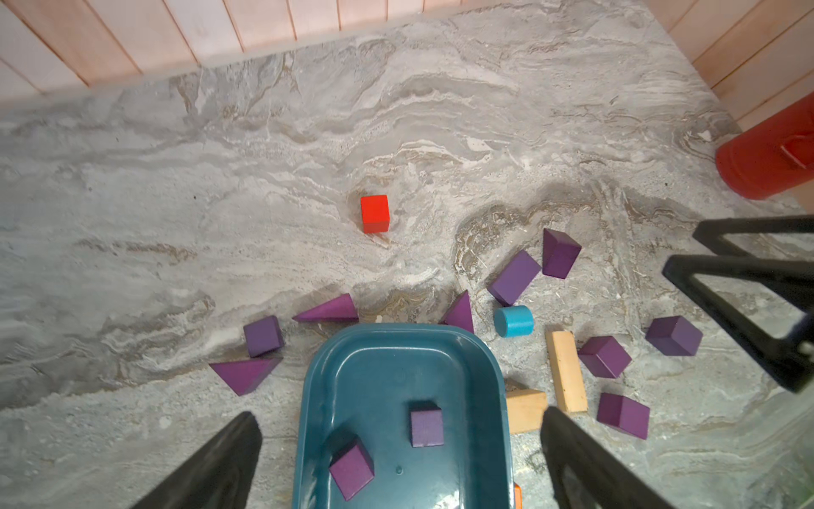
From the camera's view, to sweep the purple cube at x=623, y=412 away from the gripper, do you sweep to the left?

no

If the hand sits mid-frame, which side of it, left or right, has less room to spare because of the purple cube at x=623, y=412?

right

